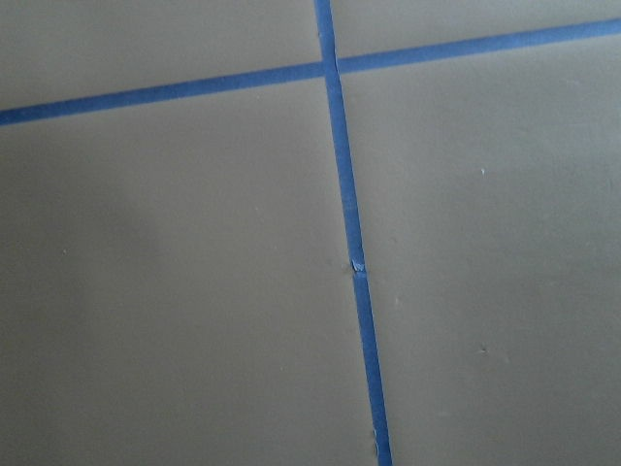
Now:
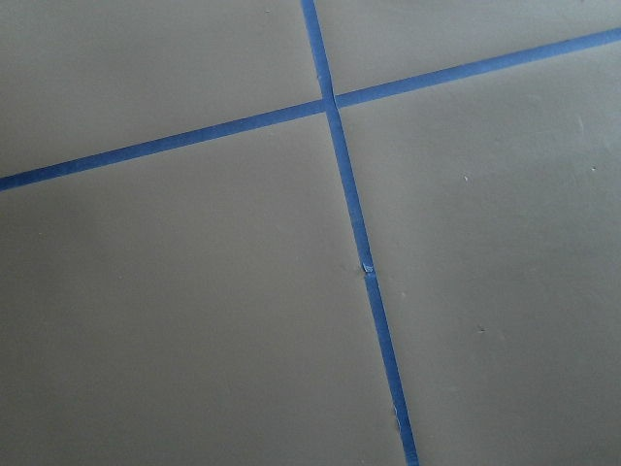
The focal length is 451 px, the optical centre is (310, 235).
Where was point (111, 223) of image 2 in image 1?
[60, 187]
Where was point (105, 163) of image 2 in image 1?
[58, 115]
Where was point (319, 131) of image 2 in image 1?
[315, 99]
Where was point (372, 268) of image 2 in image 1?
[362, 266]
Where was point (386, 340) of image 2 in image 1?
[372, 351]
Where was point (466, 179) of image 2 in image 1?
[482, 172]
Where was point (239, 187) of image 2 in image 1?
[214, 158]
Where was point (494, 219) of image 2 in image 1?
[510, 222]
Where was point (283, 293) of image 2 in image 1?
[257, 287]
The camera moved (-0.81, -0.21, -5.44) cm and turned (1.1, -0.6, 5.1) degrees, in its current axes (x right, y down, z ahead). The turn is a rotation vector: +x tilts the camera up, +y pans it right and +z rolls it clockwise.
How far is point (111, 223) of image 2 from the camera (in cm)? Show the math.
In image 1: (60, 187)
Lens distortion: small
Corrected for the turn = (60, 187) rotated by (-1.1, 0.6, -5.1) degrees = (64, 218)
Disparity in x = 64 - 111 = -47 px
Pixels from centre = 64 - 310 = -246 px
Depth = (focal length × move right - pixels from centre × move ahead) / disparity = (451 × (-0.81) - (-246) × (-5.44)) / (-47) = (-365.31 - 1338.24) / (-47) = -1703.55 / (-47) = 36.2 cm
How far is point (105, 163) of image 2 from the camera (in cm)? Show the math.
In image 1: (58, 115)
Lens distortion: small
Corrected for the turn = (58, 115) rotated by (-1.1, 0.6, -5.1) degrees = (56, 147)
Disparity in x = 56 - 105 = -49 px
Pixels from centre = 56 - 310 = -254 px
Depth = (focal length × move right - pixels from centre × move ahead) / disparity = (451 × (-0.81) - (-254) × (-5.44)) / (-49) = (-365.31 - 1381.76) / (-49) = -1747.07 / (-49) = 35.7 cm
